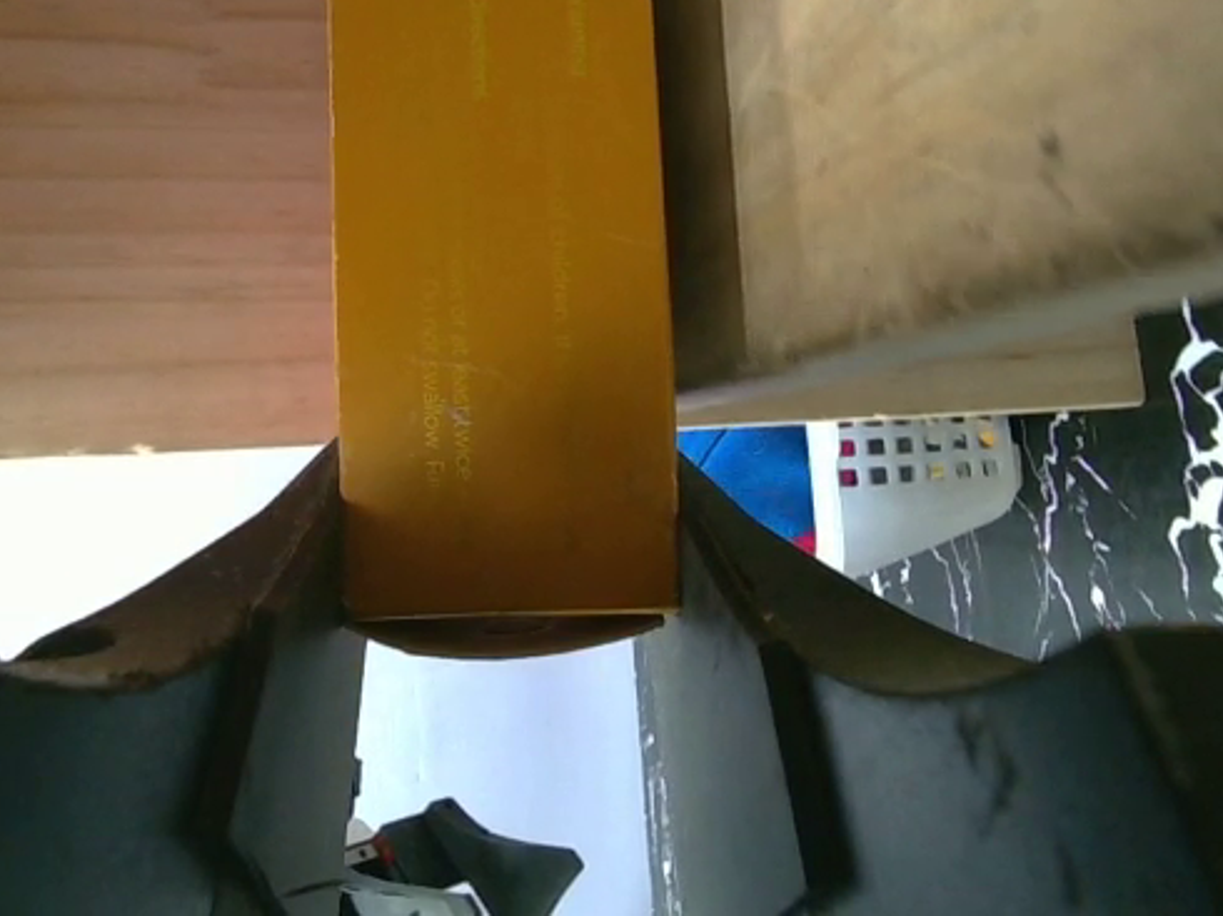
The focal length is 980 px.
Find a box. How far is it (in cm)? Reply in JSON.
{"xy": [505, 373], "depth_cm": 11.5}
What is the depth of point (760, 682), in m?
0.069
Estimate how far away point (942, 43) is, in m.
0.074
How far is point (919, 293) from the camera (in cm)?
7.9
